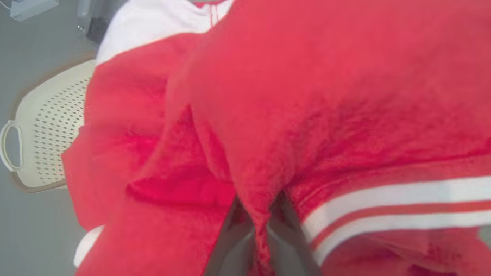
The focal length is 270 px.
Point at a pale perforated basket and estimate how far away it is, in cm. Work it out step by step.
Location: (46, 118)
Edge pixels: (23, 191), (58, 69)
Apparent size = sqrt((58 - 23)**2 + (191 - 69)**2) = 127 px
Real size ~ 25.1 cm
Distance from the camera = focal length * real size / apparent size = 270 * 25.1 / 127 = 53.4 cm
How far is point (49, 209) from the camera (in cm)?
63.1
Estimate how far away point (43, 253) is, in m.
0.606
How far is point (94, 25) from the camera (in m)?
0.666
